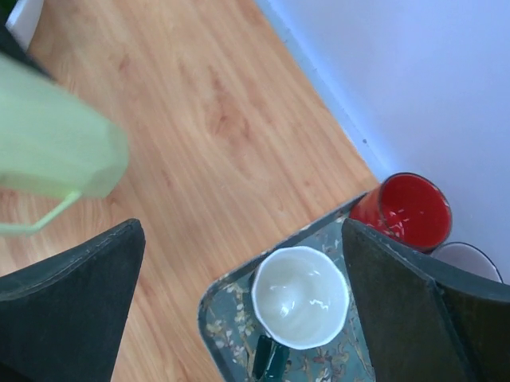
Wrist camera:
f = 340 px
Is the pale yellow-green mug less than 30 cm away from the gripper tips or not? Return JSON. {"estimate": true}
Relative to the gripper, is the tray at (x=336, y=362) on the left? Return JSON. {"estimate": false}
